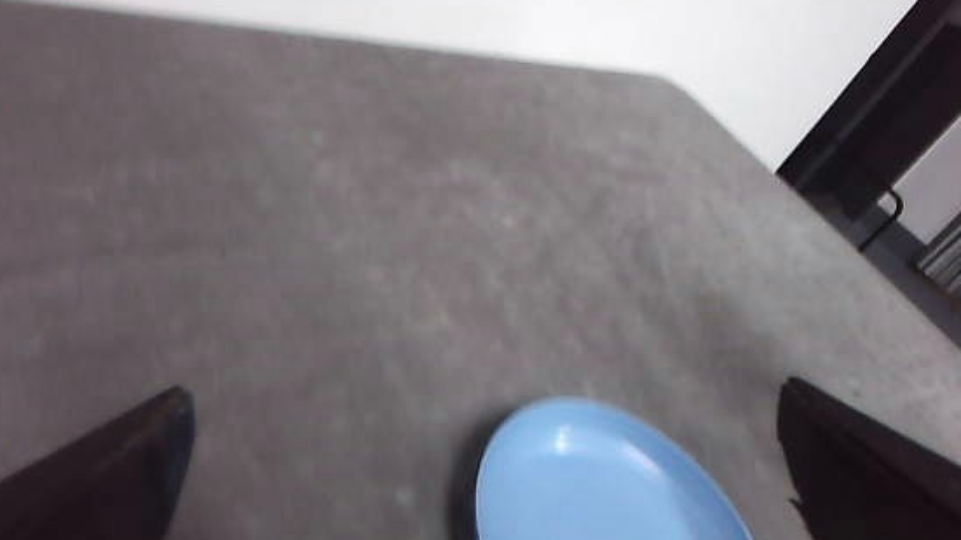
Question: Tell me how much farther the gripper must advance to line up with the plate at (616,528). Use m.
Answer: 0.285 m

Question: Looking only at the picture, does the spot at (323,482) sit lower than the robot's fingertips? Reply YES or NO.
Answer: YES

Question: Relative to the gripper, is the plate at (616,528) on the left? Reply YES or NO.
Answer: NO

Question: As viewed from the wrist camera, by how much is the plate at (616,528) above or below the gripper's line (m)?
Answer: Down 0.280 m

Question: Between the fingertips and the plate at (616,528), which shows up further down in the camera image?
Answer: The plate at (616,528)

